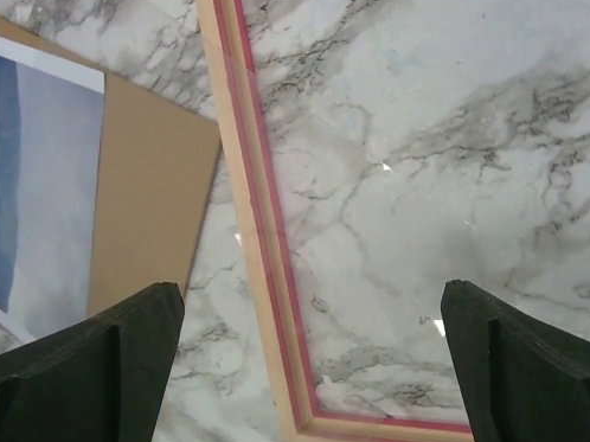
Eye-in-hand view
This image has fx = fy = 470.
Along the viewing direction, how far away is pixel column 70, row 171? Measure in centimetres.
42.1 centimetres
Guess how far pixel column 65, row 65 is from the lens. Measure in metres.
0.400 metres
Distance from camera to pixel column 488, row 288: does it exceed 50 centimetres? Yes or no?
No
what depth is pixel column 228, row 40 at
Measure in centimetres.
29.5 centimetres
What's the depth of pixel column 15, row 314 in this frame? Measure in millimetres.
520 millimetres
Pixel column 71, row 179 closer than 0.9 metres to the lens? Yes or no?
Yes
